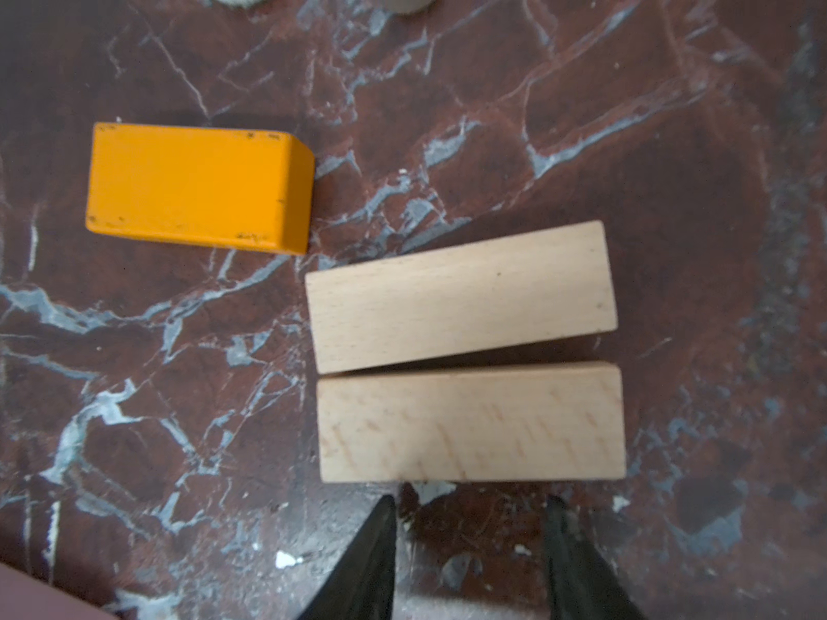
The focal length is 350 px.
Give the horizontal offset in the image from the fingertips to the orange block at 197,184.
70 mm left.
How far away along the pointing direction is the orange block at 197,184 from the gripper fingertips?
37 mm ahead.
